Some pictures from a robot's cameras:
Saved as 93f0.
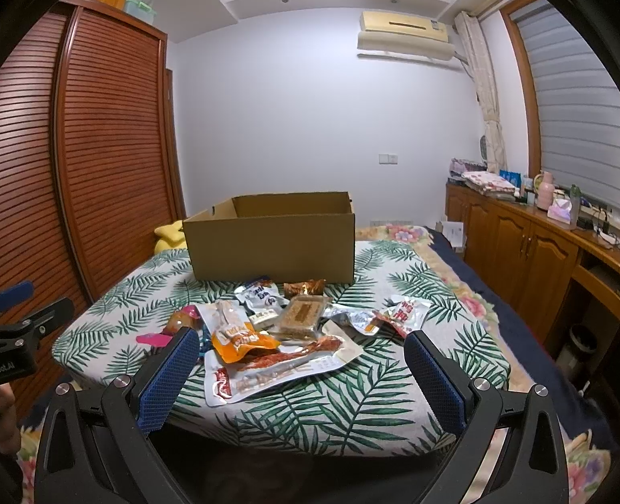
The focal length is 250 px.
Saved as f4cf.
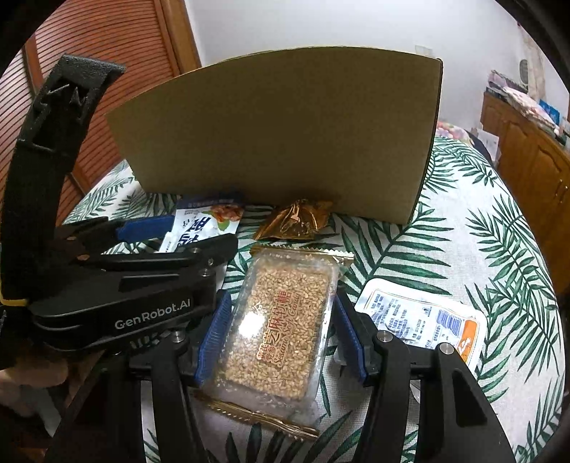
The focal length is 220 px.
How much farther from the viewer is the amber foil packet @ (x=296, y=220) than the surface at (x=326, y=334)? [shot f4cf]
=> Approx. 2.2 inches
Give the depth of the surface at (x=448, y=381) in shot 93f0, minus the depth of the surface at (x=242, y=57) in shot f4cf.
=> -1.2 inches
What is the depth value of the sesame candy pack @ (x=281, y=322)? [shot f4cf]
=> Approx. 3.9 inches
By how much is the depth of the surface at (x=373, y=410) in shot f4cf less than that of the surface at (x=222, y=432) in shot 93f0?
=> 5.3 inches
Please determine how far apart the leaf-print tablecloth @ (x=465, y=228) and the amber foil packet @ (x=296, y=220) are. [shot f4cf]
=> Approx. 5.8 inches
